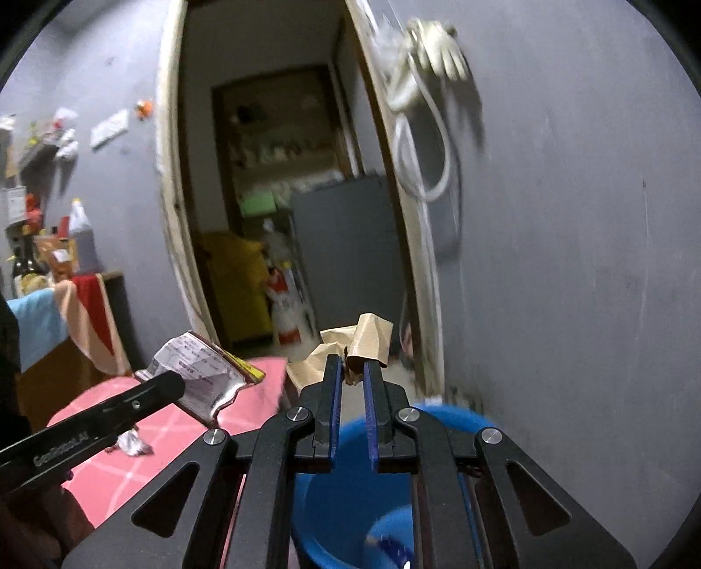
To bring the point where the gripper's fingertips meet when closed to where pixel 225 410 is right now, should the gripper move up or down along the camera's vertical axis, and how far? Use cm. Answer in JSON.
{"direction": "down", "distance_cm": 10.9}

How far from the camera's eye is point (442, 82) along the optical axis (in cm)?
55.7

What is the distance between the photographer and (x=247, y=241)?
5.280 ft

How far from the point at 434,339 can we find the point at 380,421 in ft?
2.807

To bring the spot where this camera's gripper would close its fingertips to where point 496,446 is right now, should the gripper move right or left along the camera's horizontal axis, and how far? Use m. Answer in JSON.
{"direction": "right", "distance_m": 0.038}

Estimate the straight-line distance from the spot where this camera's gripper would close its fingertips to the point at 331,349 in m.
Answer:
0.013

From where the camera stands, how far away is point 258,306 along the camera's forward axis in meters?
1.669

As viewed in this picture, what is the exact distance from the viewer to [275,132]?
1756 millimetres

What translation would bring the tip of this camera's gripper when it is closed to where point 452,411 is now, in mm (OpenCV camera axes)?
(146, 131, 203)

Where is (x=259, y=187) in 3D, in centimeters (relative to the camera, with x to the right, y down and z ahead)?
(-65.7, -77.6, 181.5)

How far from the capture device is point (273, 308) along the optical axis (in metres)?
1.675

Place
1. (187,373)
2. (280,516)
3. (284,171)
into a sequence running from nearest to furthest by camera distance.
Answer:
(280,516) → (187,373) → (284,171)

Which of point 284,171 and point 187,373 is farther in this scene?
point 284,171

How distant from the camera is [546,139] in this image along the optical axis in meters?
0.336

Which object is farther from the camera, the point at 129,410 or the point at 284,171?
the point at 284,171

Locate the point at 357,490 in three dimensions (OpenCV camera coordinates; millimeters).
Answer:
(15, 323, 351)

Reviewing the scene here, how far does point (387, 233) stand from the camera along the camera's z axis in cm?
114.9

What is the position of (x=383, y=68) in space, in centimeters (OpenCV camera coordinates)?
(10.6, -66.8, 59.2)

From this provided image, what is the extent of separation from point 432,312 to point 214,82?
2.299m

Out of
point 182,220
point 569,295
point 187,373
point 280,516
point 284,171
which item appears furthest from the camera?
point 284,171

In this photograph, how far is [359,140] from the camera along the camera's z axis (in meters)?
1.631

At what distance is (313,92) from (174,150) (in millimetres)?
1594

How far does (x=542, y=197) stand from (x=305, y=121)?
189.9 cm

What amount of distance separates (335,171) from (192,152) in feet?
3.738

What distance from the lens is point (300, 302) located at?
5.587 feet

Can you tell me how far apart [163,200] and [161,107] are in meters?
0.332

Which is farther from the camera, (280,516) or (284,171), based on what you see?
(284,171)
